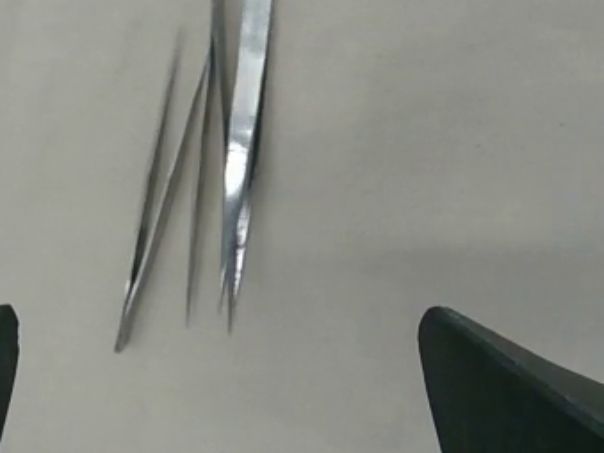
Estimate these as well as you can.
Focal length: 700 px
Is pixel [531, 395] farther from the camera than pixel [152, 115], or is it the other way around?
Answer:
pixel [152, 115]
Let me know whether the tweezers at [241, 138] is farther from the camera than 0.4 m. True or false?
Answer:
false
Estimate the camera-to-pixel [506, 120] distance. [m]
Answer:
0.231
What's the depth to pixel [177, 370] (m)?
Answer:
0.285
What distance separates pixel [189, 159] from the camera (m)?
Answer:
0.261
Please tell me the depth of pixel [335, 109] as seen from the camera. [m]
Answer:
0.243
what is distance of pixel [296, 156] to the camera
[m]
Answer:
0.250
